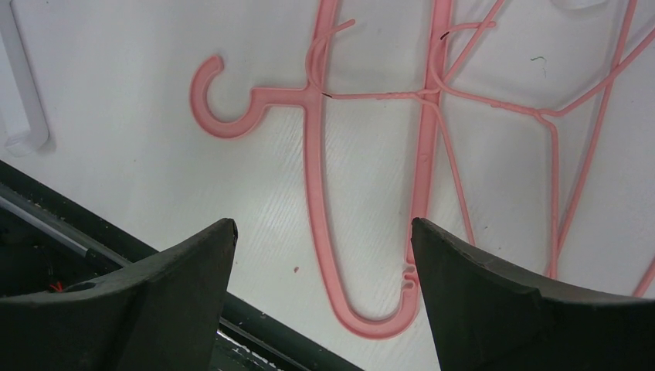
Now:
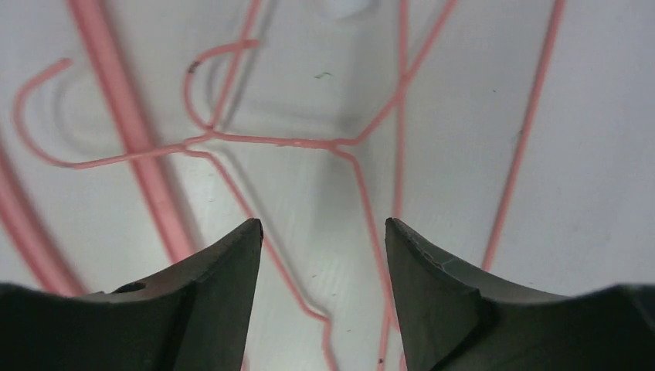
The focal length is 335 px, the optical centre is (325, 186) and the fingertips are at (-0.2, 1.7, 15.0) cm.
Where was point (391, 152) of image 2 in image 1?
[588, 128]
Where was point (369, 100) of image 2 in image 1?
[576, 83]
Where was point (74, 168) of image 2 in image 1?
[333, 98]
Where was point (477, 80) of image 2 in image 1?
out of view
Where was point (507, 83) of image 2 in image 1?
out of view
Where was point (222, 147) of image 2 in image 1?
[446, 100]
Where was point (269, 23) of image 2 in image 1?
[504, 10]
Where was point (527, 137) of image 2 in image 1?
out of view
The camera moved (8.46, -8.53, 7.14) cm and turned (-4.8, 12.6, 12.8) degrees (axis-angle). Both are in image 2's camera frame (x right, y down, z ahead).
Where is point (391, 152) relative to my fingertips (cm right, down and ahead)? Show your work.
Match in image 1: (588, 128)
Lens distortion: small
Corrected for the turn = (588, 128) rotated by (4.8, -12.6, -12.8) degrees = (471, 64)
Shift in y = 64 - 152 = -88 px
Pixels from centre = 64 - 186 = -122 px
Depth = (focal length · move down - pixels from centre · move ahead) / shift = (335 · (-8.53) - (-122) · 7.14) / (-88) = (-2857.55 - (-871.08)) / (-88) = -1986.47 / (-88) = 22.6 cm
Right of the camera = (x - centre x) · depth / focal length = (391 - 325) · 22.6 / 335 = 4.5 cm
Down from the camera = (y - centre y) · depth / focal length = (152 - 186) · 22.6 / 335 = -2.3 cm
Offset = (right, down, depth) - fingertips = (4.5, -2.3, 22.6) - (-0.2, 1.7, 15.0) = (4.7, -4.0, 7.6) cm
Between the fingers? no
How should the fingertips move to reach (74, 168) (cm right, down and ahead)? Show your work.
Match in image 1: (333, 98)
Lens distortion: small
Corrected for the turn = (333, 98) rotated by (4.8, -12.6, -12.8) degrees = (234, 74)
Shift in x = 234 - 74 = 160 px
Pixels from centre = 234 - 325 = -91 px
Depth = (focal length · move right - pixels from centre · move ahead) / shift = (335 · 8.46 - (-91) · 7.14) / 160 = (2834.1 - (-649.74)) / 160 = 3483.84 / 160 = 21.8 cm
Right of the camera ≈ -16.6 cm
Down from the camera ≈ -1.2 cm
Offset = (right, down, depth) - fingertips = (-16.6, -1.2, 21.8) - (-0.2, 1.7, 15.0) = (-16.4, -2.9, 6.8) cm
Between the fingers? no
